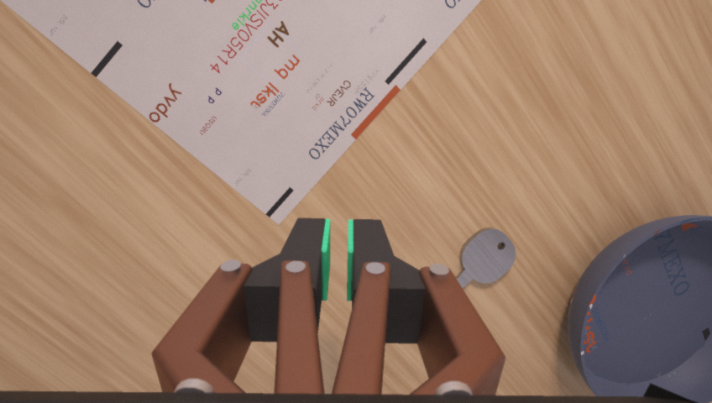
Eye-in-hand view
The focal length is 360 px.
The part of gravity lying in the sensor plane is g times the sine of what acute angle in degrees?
14 deg

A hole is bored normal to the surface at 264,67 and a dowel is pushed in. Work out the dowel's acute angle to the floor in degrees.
90 deg

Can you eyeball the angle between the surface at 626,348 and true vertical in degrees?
90 deg

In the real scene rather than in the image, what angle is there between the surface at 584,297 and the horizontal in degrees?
81 deg

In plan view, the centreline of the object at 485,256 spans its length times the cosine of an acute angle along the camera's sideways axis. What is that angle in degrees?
42 deg

